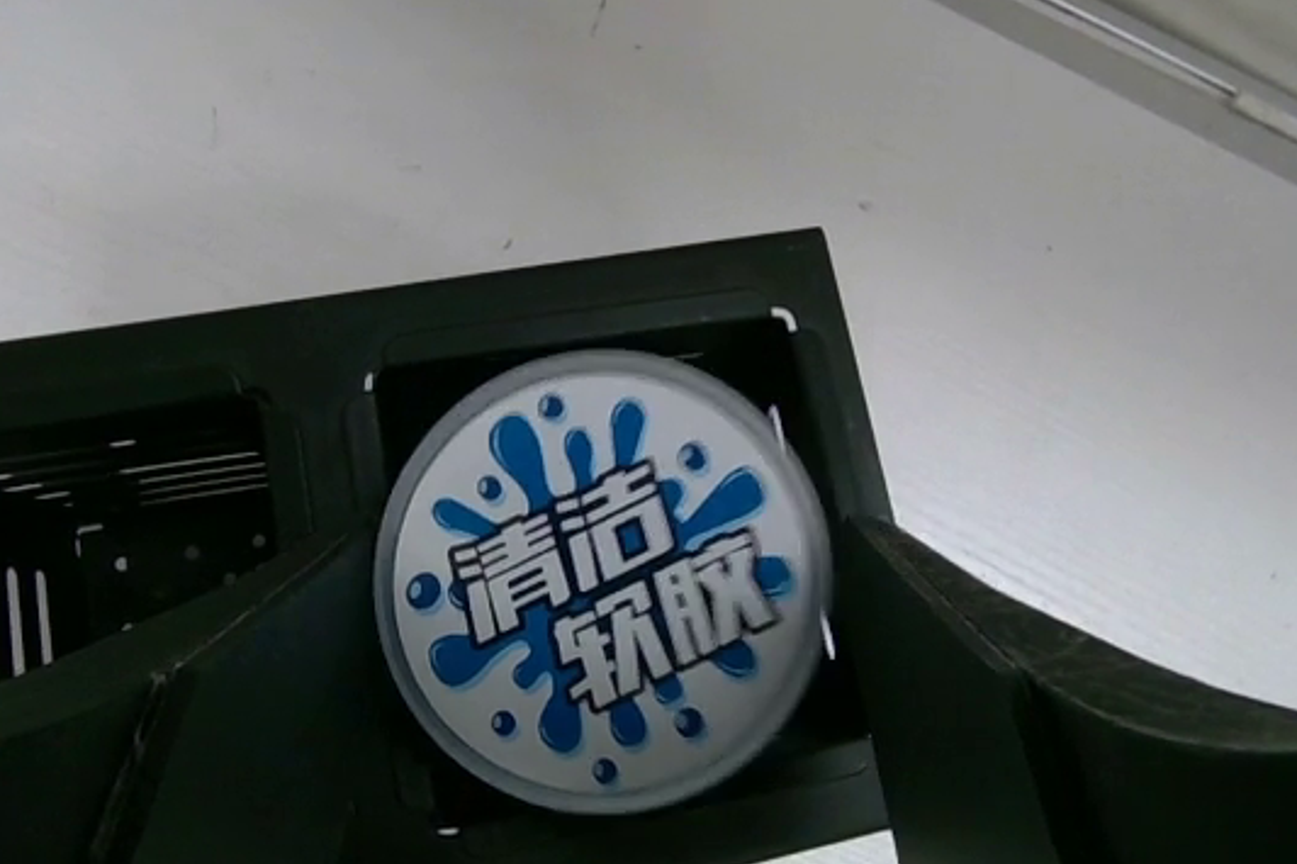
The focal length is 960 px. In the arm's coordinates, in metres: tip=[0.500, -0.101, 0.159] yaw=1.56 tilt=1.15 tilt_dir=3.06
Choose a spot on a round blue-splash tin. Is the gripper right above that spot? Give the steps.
Round blue-splash tin: at (599, 575)
Where the gripper would land: (614, 533)
Offset right in the picture ≈ -0.004 m
Offset up in the picture ≈ -0.008 m
Picture right, in the arm's axes = (cos(yaw), sin(yaw)) = (cos(1.56), sin(1.56)) = (0.011, 1.000)
Picture up, in the arm's axes = (-sin(yaw), cos(yaw)) = (-1.000, 0.011)
Move = offset right · picture right + offset up · picture up = -0.004 · (0.011, 1.000) + (-0.008) · (-1.000, 0.011) = (0.008, -0.004) m
Goal = tip + move = (0.500, -0.101) + (0.008, -0.004) = (0.508, -0.105) m
Distance to move = √(0.008² + (-0.004)²) = 0.009 m
Lined up (within 0.02 m)? 0.009 < 0.02, so yes
